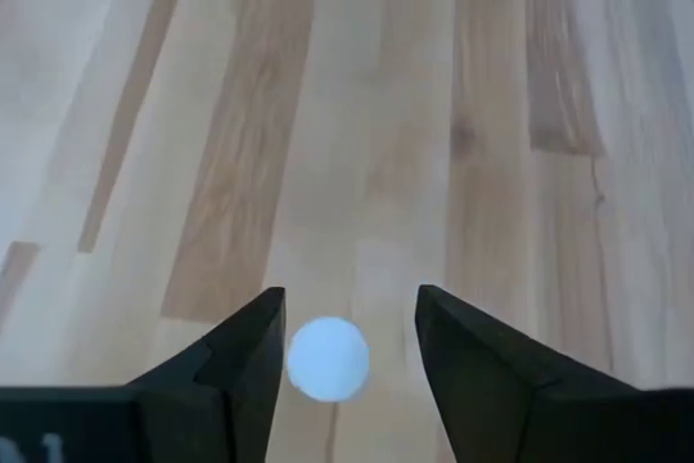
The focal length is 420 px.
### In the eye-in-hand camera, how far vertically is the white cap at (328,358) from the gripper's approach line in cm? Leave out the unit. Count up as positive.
-2.8

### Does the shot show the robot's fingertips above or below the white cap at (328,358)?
above

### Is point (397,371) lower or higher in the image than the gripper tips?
lower

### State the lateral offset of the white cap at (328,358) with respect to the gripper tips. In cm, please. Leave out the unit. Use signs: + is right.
-0.6

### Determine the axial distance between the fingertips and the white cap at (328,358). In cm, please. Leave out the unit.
1.4

